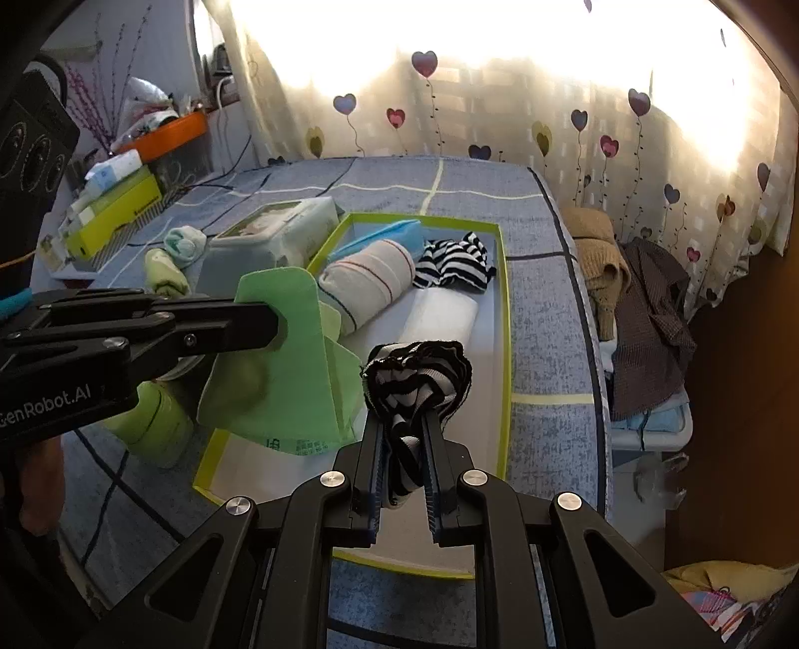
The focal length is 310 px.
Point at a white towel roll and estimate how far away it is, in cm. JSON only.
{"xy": [442, 314], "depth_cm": 20.6}
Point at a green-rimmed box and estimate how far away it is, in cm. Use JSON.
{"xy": [234, 467], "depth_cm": 15.7}
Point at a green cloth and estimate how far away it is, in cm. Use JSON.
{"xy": [292, 395], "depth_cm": 13.7}
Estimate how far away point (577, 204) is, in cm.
54.3
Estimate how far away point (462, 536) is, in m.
0.066
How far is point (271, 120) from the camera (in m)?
0.518
